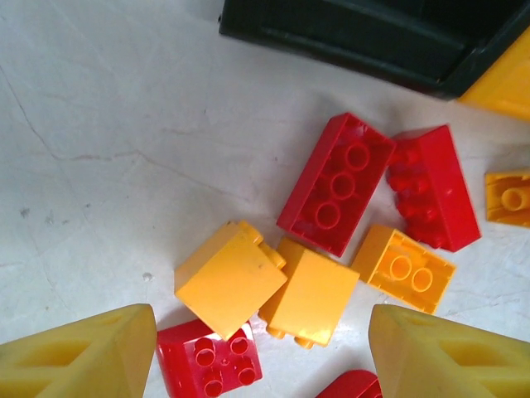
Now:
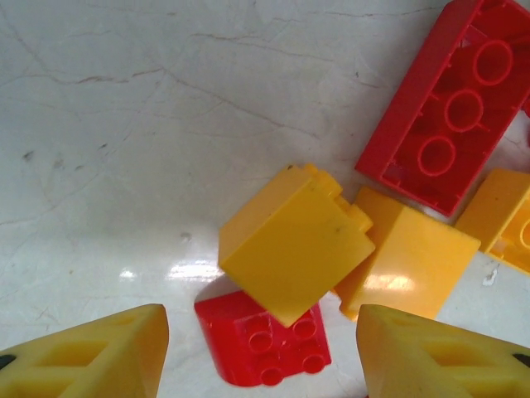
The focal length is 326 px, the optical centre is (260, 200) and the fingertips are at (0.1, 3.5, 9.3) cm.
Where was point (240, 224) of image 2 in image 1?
[191, 265]
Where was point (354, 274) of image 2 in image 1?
[273, 298]
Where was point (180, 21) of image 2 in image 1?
[153, 121]
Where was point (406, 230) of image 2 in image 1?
[307, 266]
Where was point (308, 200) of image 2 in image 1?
[239, 245]
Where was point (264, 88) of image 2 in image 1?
[211, 167]
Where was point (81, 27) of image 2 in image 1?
[80, 122]
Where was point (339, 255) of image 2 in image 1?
[261, 285]
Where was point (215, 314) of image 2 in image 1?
[169, 341]
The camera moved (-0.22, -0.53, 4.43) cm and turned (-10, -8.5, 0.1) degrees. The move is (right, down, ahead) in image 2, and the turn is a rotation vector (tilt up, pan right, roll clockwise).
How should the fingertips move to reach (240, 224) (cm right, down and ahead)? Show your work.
Match in image 1: (191, 265)
Lens distortion: small
With the camera's turn undone = (191, 265) rotated by (10, 8.5, -0.1) degrees = (241, 207)
Shift in y = 207 − 224 = -17 px
Pixels from centre = 207 − 200 = 7 px
Depth = (focal length × move down − pixels from centre × move ahead) / shift = (326 × (-0.53) − 7 × 4.43) / (-17) = (-172.78 − 31.01) / (-17) = -203.79 / (-17) = 12.0 cm
Right of the camera = (x − centre x) × depth / focal length = (240 − 260) × 12.0 / 326 = -0.7 cm
Down from the camera = (y − centre y) × depth / focal length = (224 − 200) × 12.0 / 326 = 0.9 cm
From the fingertips = (right, down, depth) − fingertips = (-0.7, 0.9, 12.0) − (0.1, 3.5, 9.3) = (-0.8, -2.6, 2.7) cm
Between the fingers? no
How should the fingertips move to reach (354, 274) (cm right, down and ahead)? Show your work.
Match in image 1: (273, 298)
Lens distortion: small
With the camera's turn undone = (273, 298) rotated by (10, 8.5, -0.1) degrees = (321, 239)
Shift in y = 239 − 274 = -35 px
Pixels from centre = 239 − 200 = 39 px
Depth = (focal length × move down − pixels from centre × move ahead) / shift = (326 × (-0.53) − 39 × 4.43) / (-35) = (-172.78 − 172.77) / (-35) = -345.55 / (-35) = 9.9 cm
Right of the camera = (x − centre x) × depth / focal length = (354 − 260) × 9.9 / 326 = 2.9 cm
Down from the camera = (y − centre y) × depth / focal length = (274 − 200) × 9.9 / 326 = 2.2 cm
From the fingertips = (right, down, depth) − fingertips = (2.9, 2.2, 9.9) − (0.1, 3.5, 9.3) = (2.8, -1.3, 0.6) cm
Between the fingers? maybe
